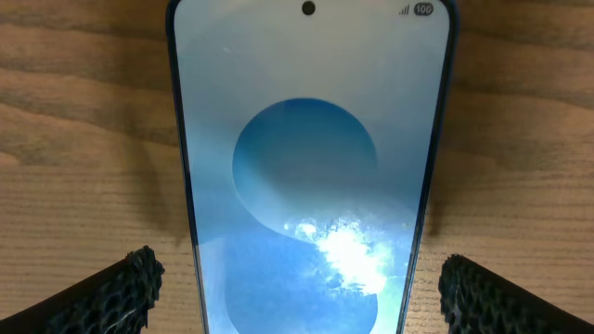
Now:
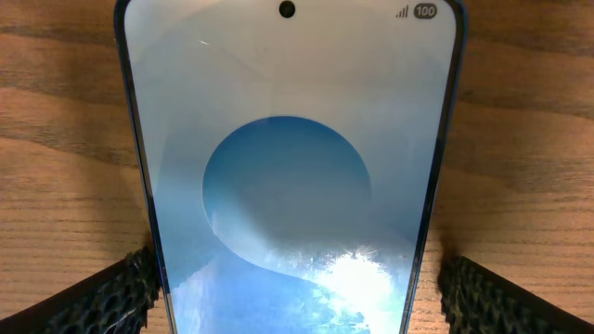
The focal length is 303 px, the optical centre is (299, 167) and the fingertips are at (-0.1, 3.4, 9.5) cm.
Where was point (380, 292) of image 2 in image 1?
[385, 259]
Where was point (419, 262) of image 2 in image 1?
[420, 231]
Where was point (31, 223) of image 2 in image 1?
[80, 194]
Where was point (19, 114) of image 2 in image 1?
[78, 98]
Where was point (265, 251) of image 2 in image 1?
[284, 219]
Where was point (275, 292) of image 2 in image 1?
[291, 258]
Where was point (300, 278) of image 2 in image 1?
[315, 244]
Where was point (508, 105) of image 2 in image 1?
[497, 91]
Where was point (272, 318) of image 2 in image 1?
[288, 282]
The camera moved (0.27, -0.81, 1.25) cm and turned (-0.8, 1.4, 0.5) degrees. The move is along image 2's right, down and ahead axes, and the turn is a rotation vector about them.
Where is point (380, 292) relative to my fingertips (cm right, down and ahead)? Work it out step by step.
In image 1: (385, 259)
Lens distortion: small
Without the rotation = (385, 259) rotated by (0.8, -1.4, -0.5) degrees = (377, 253)
Disparity in y = 253 - 292 = -39 px
Pixels from centre = 253 - 167 = 86 px
Depth = (focal length · move down - pixels from centre · move ahead) / disparity = (303 · (-0.81) - 86 · 1.25) / (-39) = (-245.43 - 107.5) / (-39) = -352.93 / (-39) = 9.0 cm
Right of the camera = (x - centre x) · depth / focal length = (380 - 299) · 9.0 / 303 = 2.4 cm
Down from the camera = (y - centre y) · depth / focal length = (292 - 167) · 9.0 / 303 = 3.7 cm
From the fingertips = (right, down, depth) - fingertips = (2.4, 3.7, 9.0) - (-0.1, 3.4, 9.5) = (2.5, 0.3, -0.5) cm
Between the fingers? maybe
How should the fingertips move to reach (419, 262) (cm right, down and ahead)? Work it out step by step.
In image 1: (420, 231)
Lens distortion: small
Without the rotation = (420, 231) rotated by (0.8, -1.4, -0.5) degrees = (412, 225)
Disparity in y = 225 - 262 = -37 px
Pixels from centre = 225 - 167 = 58 px
Depth = (focal length · move down - pixels from centre · move ahead) / disparity = (303 · (-0.81) - 58 · 1.25) / (-37) = (-245.43 - 72.5) / (-37) = -317.93 / (-37) = 8.6 cm
Right of the camera = (x - centre x) · depth / focal length = (419 - 299) · 8.6 / 303 = 3.4 cm
Down from the camera = (y - centre y) · depth / focal length = (262 - 167) · 8.6 / 303 = 2.7 cm
From the fingertips = (right, down, depth) - fingertips = (3.4, 2.7, 8.6) - (-0.1, 3.4, 9.5) = (3.5, -0.7, -0.9) cm
Between the fingers? maybe
